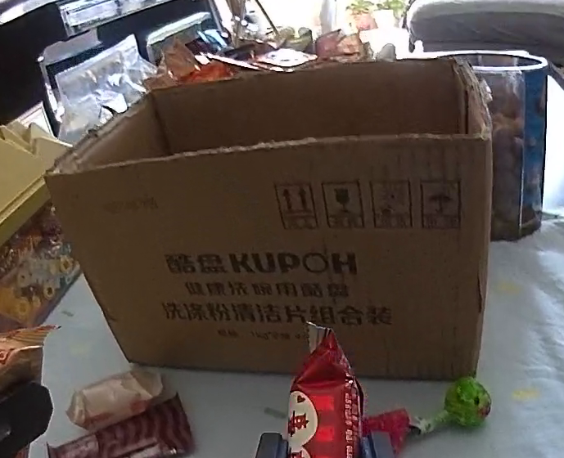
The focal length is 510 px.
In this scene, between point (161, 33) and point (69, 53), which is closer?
point (69, 53)

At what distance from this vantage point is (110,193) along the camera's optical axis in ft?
0.82

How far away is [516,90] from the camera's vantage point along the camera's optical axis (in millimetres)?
322

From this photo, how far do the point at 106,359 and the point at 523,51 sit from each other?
1.80 metres

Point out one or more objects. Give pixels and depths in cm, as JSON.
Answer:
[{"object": "box", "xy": [300, 231], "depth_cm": 23.5}, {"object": "shiny red wrapper", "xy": [325, 444], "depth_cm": 10.9}]

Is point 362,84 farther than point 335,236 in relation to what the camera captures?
Yes

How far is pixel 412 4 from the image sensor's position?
6.054 feet

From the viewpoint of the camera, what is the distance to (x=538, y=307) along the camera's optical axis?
0.30 m

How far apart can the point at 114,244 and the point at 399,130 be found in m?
0.20

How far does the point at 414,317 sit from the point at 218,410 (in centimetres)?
13.0

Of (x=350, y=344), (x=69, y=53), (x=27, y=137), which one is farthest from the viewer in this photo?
(x=69, y=53)

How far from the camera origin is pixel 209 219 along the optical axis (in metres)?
0.24

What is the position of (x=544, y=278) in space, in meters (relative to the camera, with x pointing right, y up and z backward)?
(0.188, -0.031, -0.326)

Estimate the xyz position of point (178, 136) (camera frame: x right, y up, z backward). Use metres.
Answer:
(-0.082, 0.074, -0.388)

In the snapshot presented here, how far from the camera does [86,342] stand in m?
0.37

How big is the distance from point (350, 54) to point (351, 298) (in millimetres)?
433

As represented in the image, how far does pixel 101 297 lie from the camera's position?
299 mm

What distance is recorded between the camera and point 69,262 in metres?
0.45
